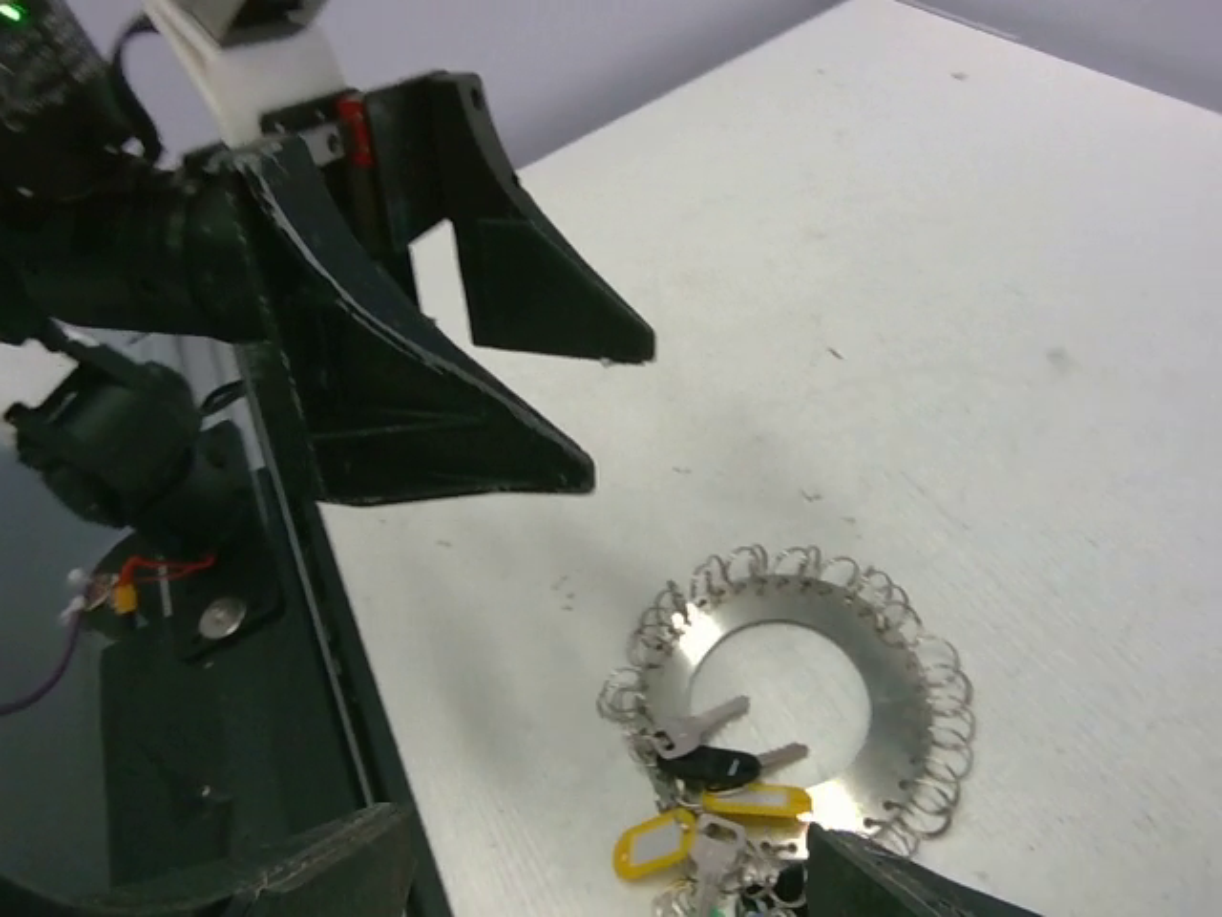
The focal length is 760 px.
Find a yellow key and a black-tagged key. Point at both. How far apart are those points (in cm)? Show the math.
Yellow key: pixel (655, 845), depth: about 32.5 cm
Black-tagged key: pixel (711, 768), depth: about 33.2 cm
Difference in the image plane: about 3.9 cm
Depth difference = 33.2 - 32.5 = 0.7 cm
Straight-line distance = sqrt(difference in the image plane^2 + depth difference^2) = sqrt(3.9^2 + 0.7^2) = 4.0 cm
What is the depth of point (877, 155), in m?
0.540
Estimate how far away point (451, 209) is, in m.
0.258
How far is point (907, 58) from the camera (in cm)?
59.6
